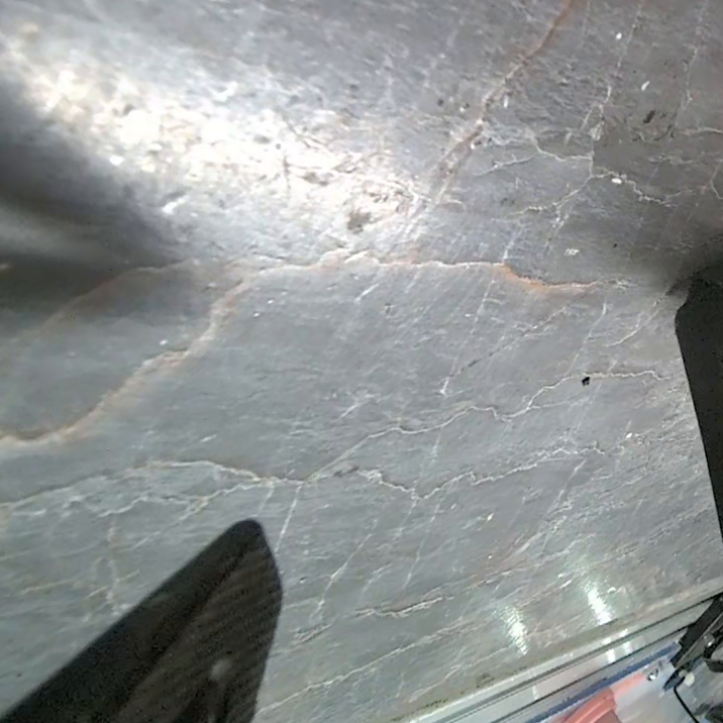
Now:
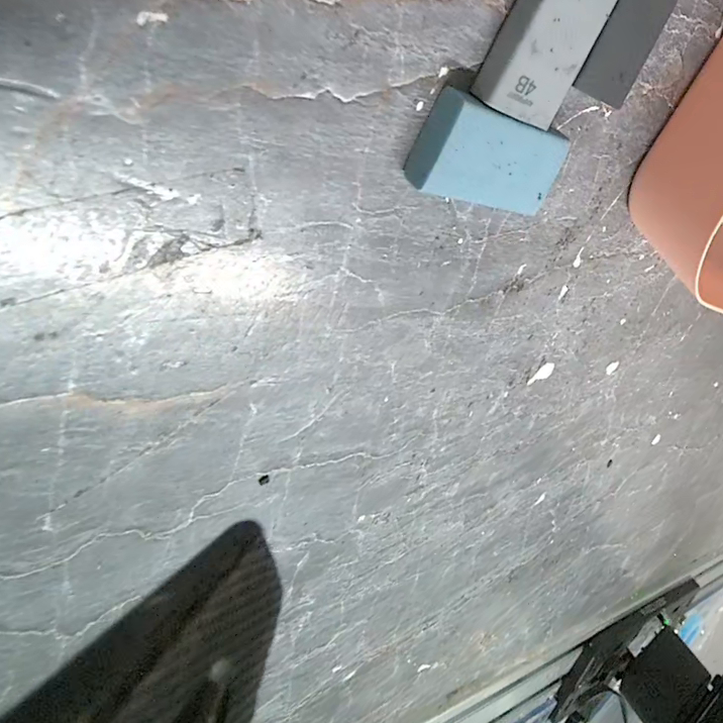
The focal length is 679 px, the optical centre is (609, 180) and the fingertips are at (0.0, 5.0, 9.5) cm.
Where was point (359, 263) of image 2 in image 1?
[722, 179]
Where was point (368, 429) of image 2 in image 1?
[665, 349]
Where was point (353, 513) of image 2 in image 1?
[626, 429]
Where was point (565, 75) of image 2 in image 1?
out of view
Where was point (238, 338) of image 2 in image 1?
[620, 236]
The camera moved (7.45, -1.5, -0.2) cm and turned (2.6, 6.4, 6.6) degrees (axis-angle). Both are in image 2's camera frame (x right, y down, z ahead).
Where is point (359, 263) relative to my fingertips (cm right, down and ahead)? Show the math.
Match in image 1: (722, 179)
Lens distortion: small
With the camera's turn undone = (722, 179) rotated by (-2.6, -6.4, -6.6) degrees = (646, 201)
Disparity in x = 646 - 359 = 287 px
Pixels from centre = 646 - 609 = 37 px
Depth = (focal length * move right - pixels from centre * move ahead) / disparity = (679 * 7.45 - 37 * (-0.2)) / 287 = (5058.55 - (-7.4)) / 287 = 5065.95 / 287 = 17.7 cm
Right of the camera ~ -6.5 cm
Down from the camera ~ 2.0 cm
From the fingertips = (right, down, depth) - fingertips = (-6.5, 2.0, 17.7) - (0.0, 5.0, 9.5) = (-6.5, -3.0, 8.2) cm
Is that point where the fingertips would close? no
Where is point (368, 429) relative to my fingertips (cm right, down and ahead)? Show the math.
Match in image 1: (665, 349)
Lens distortion: small
With the camera's turn undone = (665, 349) rotated by (-2.6, -6.4, -6.6) degrees = (610, 378)
Disparity in x = 610 - 368 = 242 px
Pixels from centre = 610 - 609 = 1 px
Depth = (focal length * move right - pixels from centre * move ahead) / disparity = (679 * 7.45 - 1 * (-0.2)) / 242 = (5058.55 - (-0.2)) / 242 = 5058.75 / 242 = 20.9 cm
Right of the camera ~ -7.4 cm
Down from the camera ~ 7.2 cm
From the fingertips = (right, down, depth) - fingertips = (-7.4, 7.2, 20.9) - (0.0, 5.0, 9.5) = (-7.4, 2.2, 11.4) cm
Is that point where the fingertips would close? no
